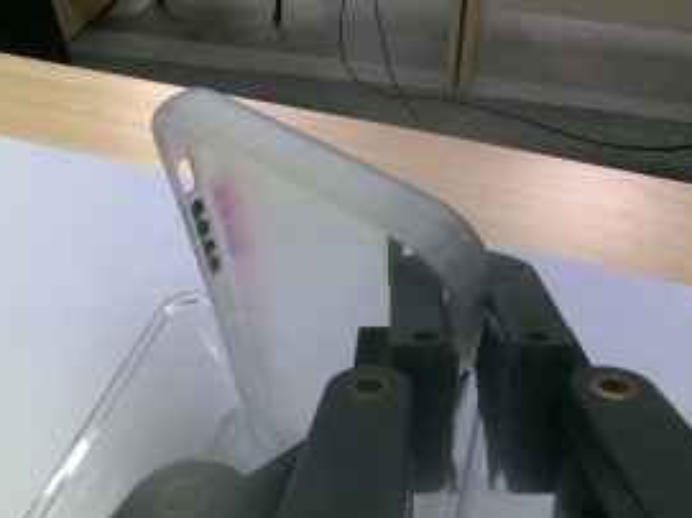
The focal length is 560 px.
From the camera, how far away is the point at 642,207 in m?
0.32

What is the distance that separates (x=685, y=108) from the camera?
4.724 feet

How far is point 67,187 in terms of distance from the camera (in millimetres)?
316

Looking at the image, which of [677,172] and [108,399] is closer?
[108,399]

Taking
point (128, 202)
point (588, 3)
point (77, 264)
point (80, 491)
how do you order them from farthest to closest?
point (588, 3) > point (128, 202) > point (77, 264) > point (80, 491)

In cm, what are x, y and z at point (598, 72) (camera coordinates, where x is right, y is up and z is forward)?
(74.1, 54.8, 155.5)

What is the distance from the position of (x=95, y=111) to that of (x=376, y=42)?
142.9 cm

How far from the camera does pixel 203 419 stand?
0.740 ft

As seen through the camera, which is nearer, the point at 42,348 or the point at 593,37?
the point at 42,348

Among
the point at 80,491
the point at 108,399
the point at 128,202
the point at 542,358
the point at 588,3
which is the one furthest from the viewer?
the point at 588,3

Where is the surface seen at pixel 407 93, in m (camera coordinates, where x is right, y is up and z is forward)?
(0.174, 0.463, 1.542)

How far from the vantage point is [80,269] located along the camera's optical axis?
0.28m

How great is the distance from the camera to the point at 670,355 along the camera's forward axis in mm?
227

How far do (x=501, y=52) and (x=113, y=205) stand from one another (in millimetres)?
1571

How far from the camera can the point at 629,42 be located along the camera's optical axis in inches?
64.53

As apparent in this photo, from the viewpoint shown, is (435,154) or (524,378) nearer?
(524,378)

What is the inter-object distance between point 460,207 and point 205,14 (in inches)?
69.95

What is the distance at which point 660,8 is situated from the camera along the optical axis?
117.1 cm

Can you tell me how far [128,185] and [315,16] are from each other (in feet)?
5.46

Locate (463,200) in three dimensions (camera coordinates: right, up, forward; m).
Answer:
(0.070, 0.035, 0.322)

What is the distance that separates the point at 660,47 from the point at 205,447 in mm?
1877

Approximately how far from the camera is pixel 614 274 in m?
0.26

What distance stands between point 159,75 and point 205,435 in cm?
161.4
